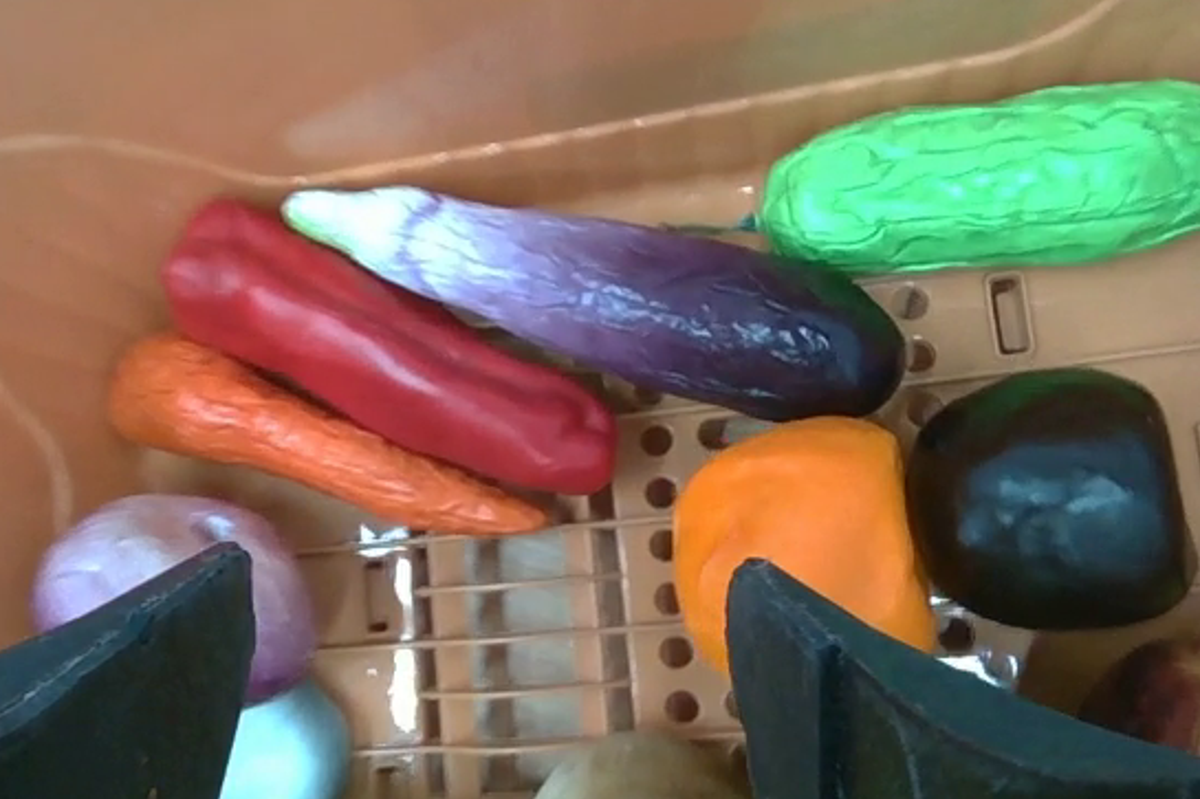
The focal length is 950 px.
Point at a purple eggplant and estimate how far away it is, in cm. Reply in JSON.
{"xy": [725, 326], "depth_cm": 24.2}
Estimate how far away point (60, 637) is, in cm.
10.3
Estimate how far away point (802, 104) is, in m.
0.25
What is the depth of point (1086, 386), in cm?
21.3
